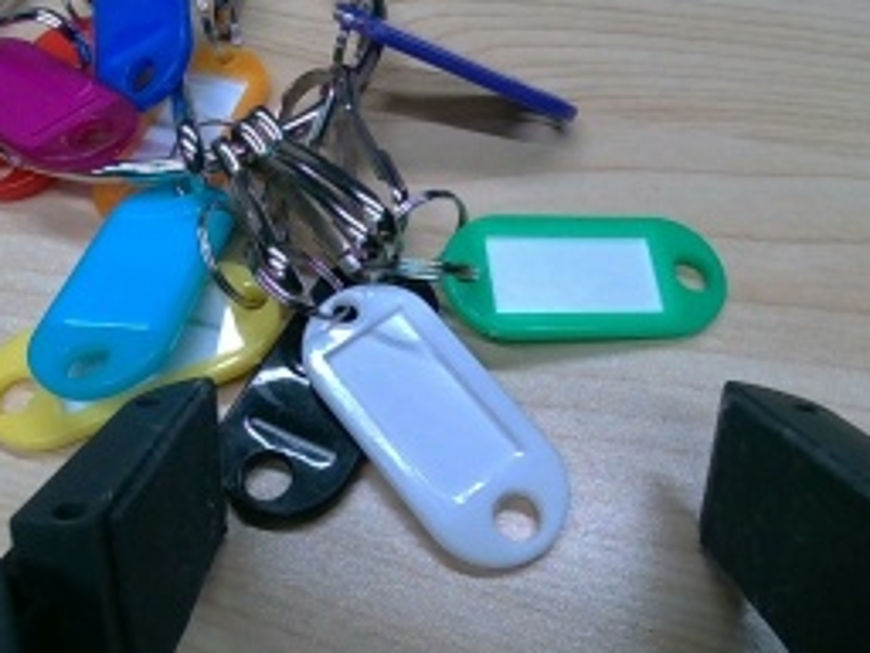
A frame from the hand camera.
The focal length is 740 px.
**When the light blue tag @ (124,294) is pulled away from the black tag @ (280,447), which side of the light blue tag @ (124,294) goes last, right or left?
[1] right
[2] left**
[1]

**Viewed from the camera, which direction does the green tag @ (579,273) move if it trades places with the magenta tag @ (25,100): right or left?
[1] left
[2] right**
[1]

**Tracing a straight line with your finger from the white tag @ (443,420) toward the yellow tag @ (25,406), do you move right or left?
[1] right
[2] left**
[2]

